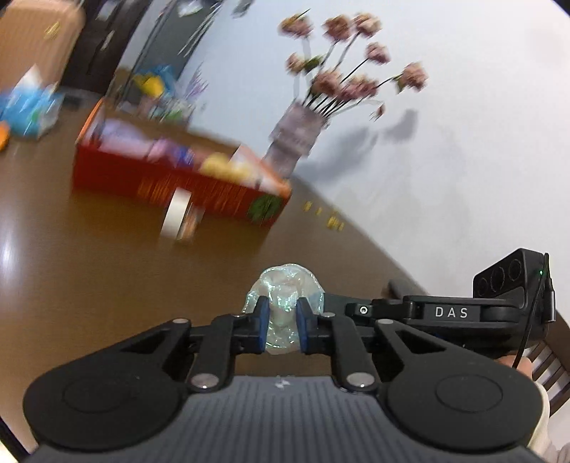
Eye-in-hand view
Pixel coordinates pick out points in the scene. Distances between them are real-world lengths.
est. distance the point at (x=504, y=178) to the point at (x=119, y=89) = 407.0 centimeters.
the point at (x=119, y=89) depth value = 272.6 centimeters.
depth to the point at (x=303, y=161) = 101.9 centimeters.
viewer distance to the point at (x=288, y=149) = 75.1 centimeters.
